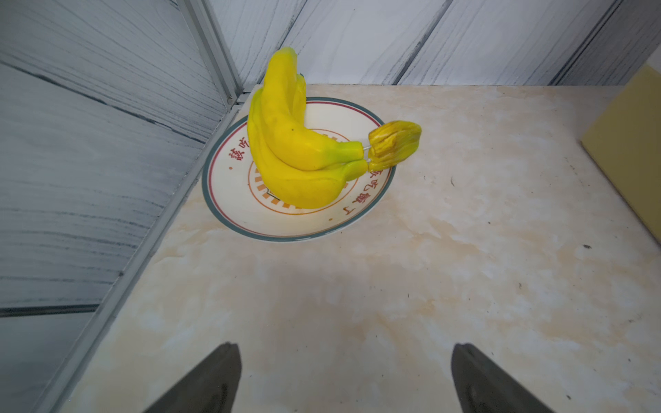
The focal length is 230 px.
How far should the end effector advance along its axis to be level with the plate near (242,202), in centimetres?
13.8 cm
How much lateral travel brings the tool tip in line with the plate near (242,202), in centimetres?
9.0 cm to the left
